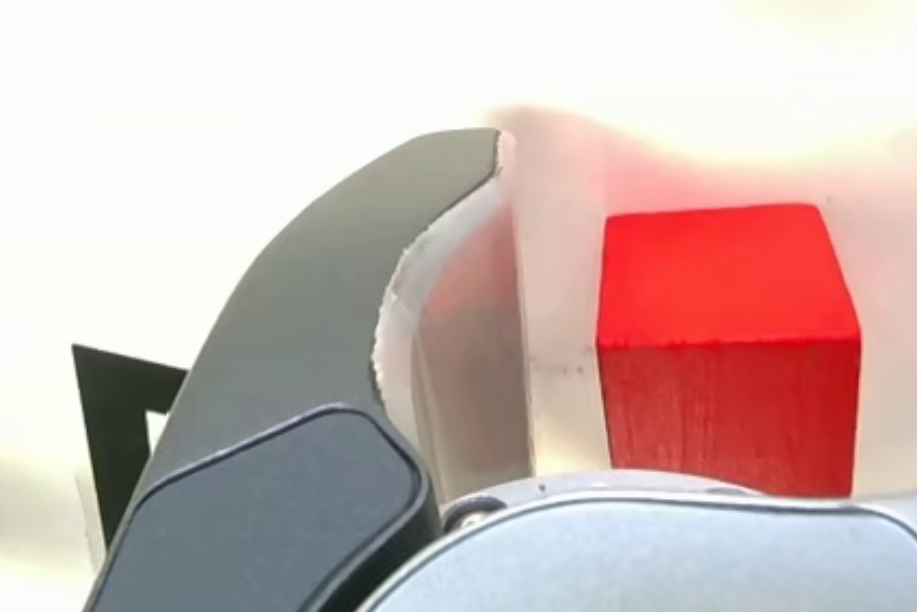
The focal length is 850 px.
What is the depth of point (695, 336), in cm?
12.3
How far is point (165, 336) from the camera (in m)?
0.202
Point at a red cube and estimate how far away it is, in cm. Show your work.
Position in the image: (725, 344)
Opposite edges: (597, 350), (859, 350)
Size in the image = 859 - 597 = 262 px
Real size ≈ 3.7 cm
Depth = focal length · real size / size in the image = 850 · 3.7 / 262 = 12.0 cm
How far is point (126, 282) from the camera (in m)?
0.195
